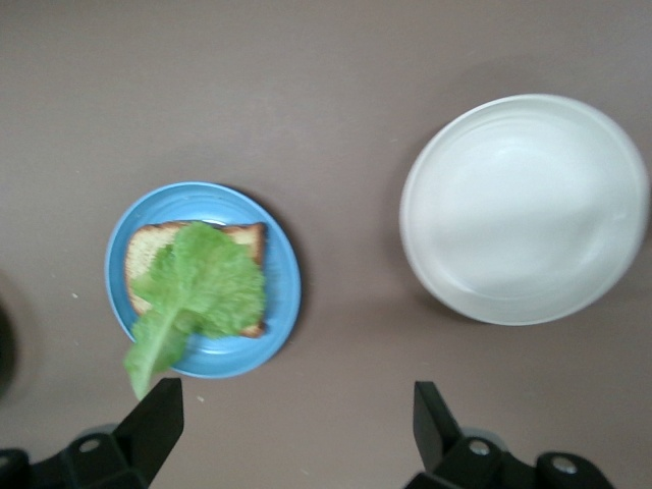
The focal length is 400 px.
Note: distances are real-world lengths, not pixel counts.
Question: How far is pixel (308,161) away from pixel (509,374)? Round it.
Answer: around 29 centimeters

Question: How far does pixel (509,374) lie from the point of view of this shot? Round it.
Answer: around 38 centimeters

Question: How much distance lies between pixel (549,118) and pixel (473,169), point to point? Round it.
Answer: around 7 centimeters

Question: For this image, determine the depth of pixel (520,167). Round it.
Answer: around 34 centimeters

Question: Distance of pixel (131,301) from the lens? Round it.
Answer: around 40 centimeters

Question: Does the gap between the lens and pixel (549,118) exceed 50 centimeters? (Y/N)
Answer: N

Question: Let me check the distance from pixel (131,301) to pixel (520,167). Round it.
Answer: around 39 centimeters

